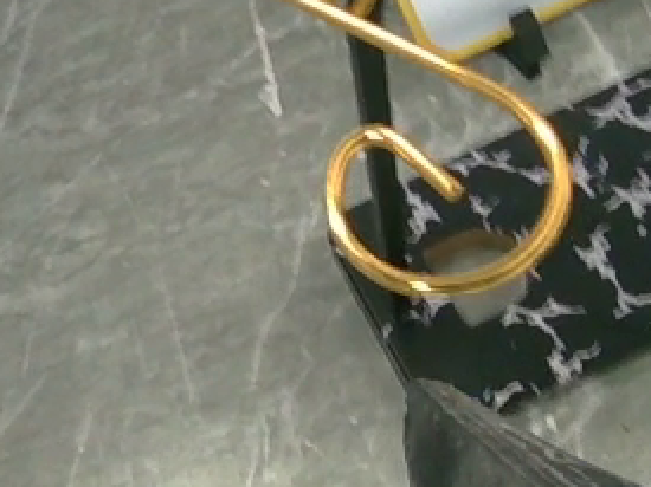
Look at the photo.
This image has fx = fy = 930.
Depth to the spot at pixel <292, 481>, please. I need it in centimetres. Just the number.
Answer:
47.8
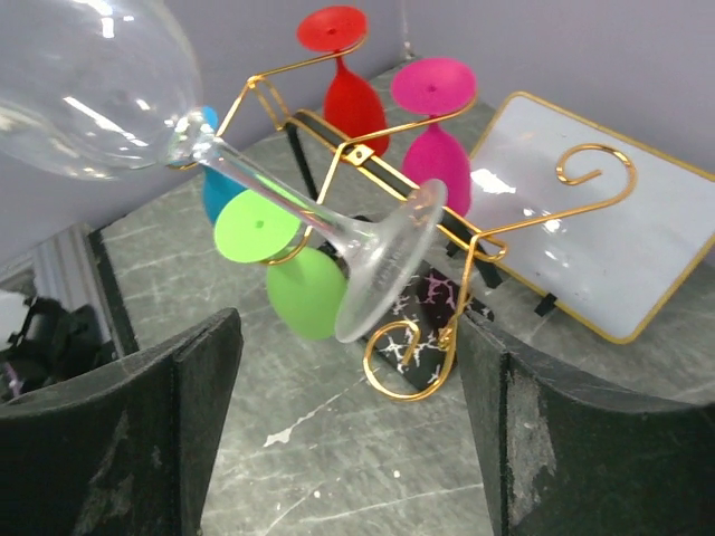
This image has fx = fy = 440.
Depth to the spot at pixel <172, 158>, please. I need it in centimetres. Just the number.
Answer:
14.7
